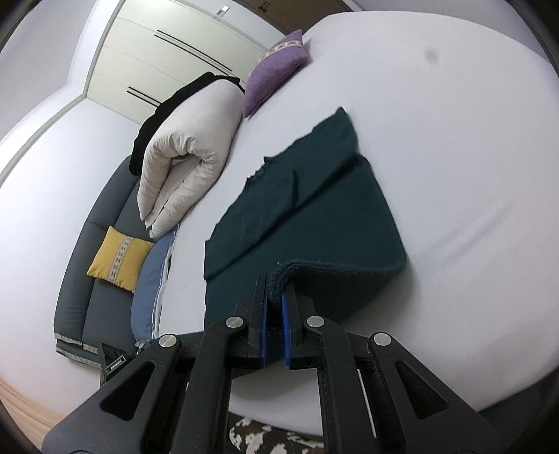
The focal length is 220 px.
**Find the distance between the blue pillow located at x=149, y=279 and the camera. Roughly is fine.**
113 cm.

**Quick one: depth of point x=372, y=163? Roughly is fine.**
29 cm.

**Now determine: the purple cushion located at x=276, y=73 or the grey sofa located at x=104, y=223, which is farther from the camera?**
The grey sofa.

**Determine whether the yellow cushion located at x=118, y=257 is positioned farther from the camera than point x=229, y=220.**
Yes.

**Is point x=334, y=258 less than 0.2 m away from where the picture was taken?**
No.

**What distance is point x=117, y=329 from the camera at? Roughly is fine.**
111 cm.

